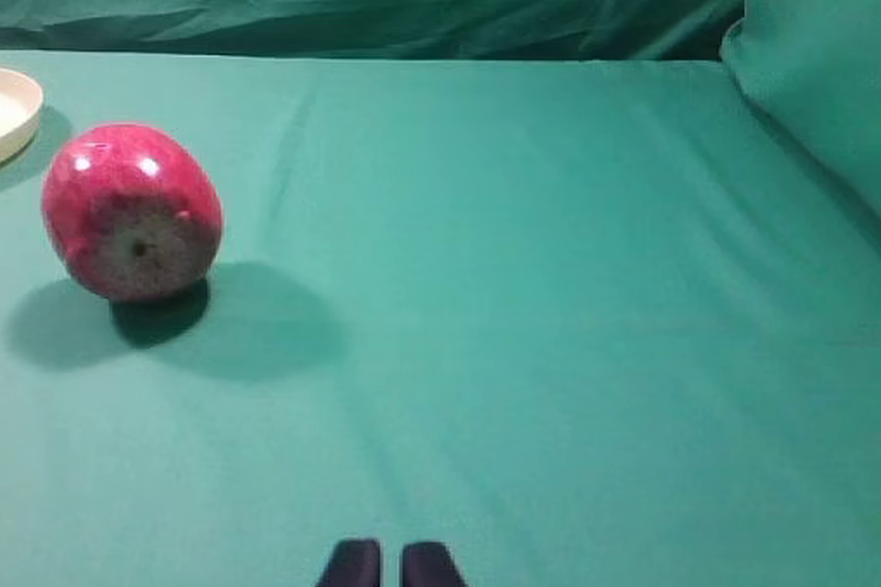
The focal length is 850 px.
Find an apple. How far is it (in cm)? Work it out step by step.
Position in the image: (132, 211)
Opposite edges: (90, 129), (173, 294)
Span in the image = √((173 - 90)² + (294 - 129)²) = 185 px
True span ≈ 8.0 cm
Distance = focal length × true span / span in the image = 850 × 8.0 / 185 = 36.8 cm
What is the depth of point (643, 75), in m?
0.63
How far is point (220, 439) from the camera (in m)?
0.34
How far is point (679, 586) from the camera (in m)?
0.28
